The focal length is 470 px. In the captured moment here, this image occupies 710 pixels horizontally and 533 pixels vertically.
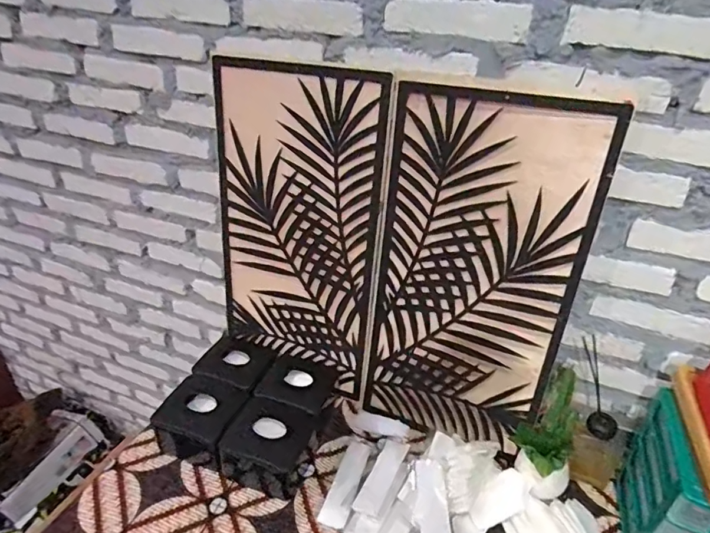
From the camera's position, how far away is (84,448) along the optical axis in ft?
4.722

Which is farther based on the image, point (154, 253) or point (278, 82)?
point (154, 253)

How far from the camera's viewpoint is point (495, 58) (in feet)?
1.990

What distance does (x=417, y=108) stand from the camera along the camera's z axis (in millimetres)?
667

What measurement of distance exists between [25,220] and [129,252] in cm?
36.2

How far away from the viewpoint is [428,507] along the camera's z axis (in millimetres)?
709

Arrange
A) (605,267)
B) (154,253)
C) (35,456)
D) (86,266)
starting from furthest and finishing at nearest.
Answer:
(35,456) > (86,266) > (154,253) > (605,267)

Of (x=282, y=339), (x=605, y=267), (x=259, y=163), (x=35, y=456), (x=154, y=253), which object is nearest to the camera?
(x=605, y=267)

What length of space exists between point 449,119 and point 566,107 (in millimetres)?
150

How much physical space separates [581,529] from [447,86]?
681 mm

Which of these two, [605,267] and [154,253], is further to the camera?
[154,253]

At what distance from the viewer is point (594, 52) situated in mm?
575

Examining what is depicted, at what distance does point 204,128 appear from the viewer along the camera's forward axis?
840 mm

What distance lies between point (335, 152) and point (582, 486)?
2.242 ft

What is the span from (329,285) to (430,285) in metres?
0.186

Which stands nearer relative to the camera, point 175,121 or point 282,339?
point 175,121

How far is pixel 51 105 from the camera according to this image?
100.2cm

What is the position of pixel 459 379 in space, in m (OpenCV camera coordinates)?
(0.181, 0.197, 0.810)

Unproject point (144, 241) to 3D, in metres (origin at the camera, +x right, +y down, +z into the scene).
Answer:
(-0.476, -0.057, 1.057)

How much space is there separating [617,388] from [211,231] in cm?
80.2

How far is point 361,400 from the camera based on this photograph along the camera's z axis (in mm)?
914

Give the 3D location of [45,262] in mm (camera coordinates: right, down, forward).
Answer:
(-796, -10, 1202)

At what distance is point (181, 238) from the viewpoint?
40.55 inches
